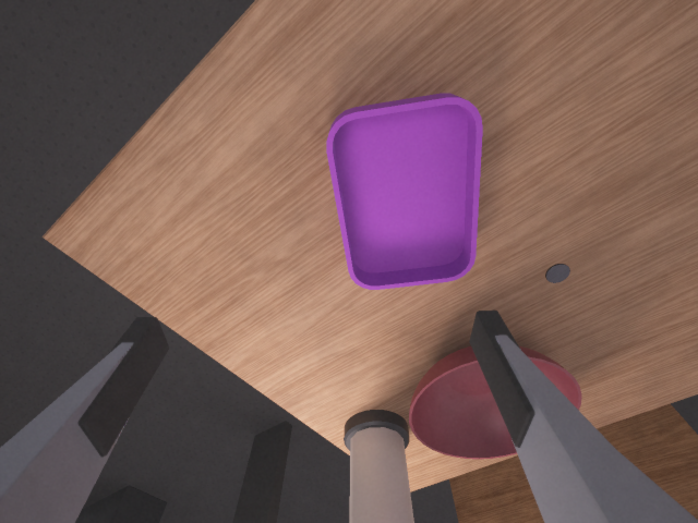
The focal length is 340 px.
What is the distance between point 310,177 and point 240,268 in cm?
12.0

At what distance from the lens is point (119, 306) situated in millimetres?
1248

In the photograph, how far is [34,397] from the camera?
1.536m

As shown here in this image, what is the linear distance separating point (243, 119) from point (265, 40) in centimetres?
5.6

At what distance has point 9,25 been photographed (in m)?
0.797

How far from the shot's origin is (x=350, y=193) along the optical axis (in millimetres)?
293

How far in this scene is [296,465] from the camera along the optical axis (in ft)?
5.972

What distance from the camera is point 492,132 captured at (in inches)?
10.54

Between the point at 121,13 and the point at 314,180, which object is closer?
the point at 314,180

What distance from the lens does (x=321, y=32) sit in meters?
0.234

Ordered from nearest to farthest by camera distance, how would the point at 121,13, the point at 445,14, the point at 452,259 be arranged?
1. the point at 445,14
2. the point at 452,259
3. the point at 121,13

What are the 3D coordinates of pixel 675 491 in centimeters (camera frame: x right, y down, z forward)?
(96.7, 68.3, 101.0)

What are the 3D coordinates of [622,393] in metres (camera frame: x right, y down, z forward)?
(0.347, 0.168, 0.433)

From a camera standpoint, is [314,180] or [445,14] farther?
[314,180]

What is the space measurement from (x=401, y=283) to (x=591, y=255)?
18.5 cm

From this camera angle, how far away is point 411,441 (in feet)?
1.628

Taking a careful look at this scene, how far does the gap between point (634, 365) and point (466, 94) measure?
1.263 feet
